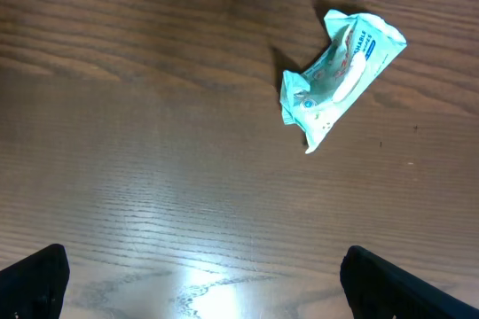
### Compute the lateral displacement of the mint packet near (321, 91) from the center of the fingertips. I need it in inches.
right 3.9 inches

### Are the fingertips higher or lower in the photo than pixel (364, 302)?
higher

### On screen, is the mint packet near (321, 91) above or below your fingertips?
above

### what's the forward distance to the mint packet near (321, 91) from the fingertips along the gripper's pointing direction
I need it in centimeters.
approx. 16.8 centimeters

